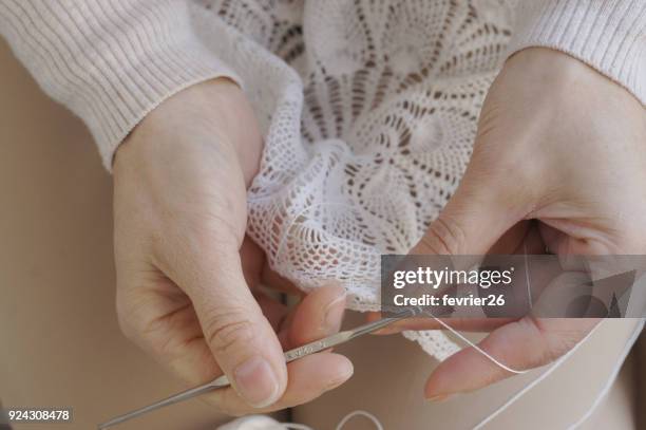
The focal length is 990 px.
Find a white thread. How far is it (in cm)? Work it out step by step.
Location: (476, 347)
Edge pixels: (424, 312), (520, 374)
Size in the image = sqrt((520 - 424)^2 + (374 - 312)^2) = 114 px
Actual size ≈ 4.5 cm
Distance = focal length * actual size / size in the image = 990 * 4.5 / 114 = 39.1 cm
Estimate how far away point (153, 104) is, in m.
0.412
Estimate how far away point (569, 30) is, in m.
0.390
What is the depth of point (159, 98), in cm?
41.3
